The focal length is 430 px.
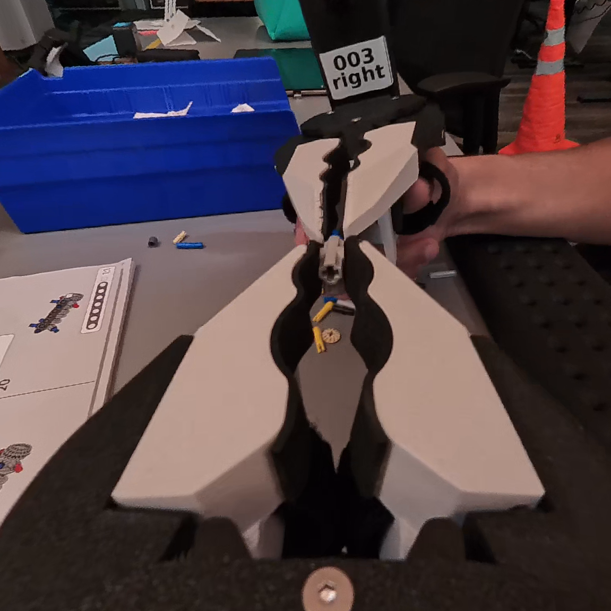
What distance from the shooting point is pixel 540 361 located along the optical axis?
0.817ft

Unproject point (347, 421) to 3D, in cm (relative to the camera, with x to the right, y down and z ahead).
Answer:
(2.7, 6.8, 25.1)

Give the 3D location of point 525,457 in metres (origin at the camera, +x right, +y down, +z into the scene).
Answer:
(0.037, 0.025, 0.068)

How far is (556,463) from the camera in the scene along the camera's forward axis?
0.219 feet

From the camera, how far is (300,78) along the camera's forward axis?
0.828 m

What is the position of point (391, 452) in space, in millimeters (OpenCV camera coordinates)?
(15, 24, 70)

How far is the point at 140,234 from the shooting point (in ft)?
1.386

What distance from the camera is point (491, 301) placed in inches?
11.79

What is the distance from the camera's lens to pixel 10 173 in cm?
38.6

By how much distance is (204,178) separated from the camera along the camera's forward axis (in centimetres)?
41.0

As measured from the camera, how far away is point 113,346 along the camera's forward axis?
0.304 m

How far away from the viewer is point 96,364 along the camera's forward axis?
0.961ft
